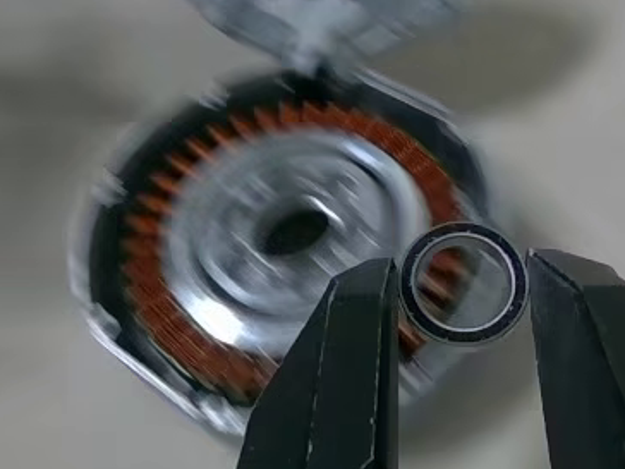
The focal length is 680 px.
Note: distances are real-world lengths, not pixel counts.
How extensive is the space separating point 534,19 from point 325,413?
0.178 meters

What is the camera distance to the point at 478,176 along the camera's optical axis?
0.159 meters

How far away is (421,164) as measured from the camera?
0.162 metres

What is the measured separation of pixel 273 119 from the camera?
0.571ft

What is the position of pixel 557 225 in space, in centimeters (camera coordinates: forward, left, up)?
(17.2, -6.4, 0.2)

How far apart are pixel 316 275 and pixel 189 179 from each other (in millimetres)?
41

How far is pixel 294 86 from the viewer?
17.6 centimetres

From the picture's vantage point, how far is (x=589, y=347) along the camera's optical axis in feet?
0.243

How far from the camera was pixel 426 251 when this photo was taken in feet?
0.366

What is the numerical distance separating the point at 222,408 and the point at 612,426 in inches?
3.44

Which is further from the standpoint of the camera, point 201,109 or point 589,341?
point 201,109

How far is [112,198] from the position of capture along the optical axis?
0.533 feet

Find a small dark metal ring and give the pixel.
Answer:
(464, 284)

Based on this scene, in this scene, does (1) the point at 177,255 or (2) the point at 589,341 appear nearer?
(2) the point at 589,341

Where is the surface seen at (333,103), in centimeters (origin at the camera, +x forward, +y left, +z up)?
(17.5, -0.6, 3.4)

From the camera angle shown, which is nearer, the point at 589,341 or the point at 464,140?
the point at 589,341

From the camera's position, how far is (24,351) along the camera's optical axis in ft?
0.571

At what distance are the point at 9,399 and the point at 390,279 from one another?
0.115 m
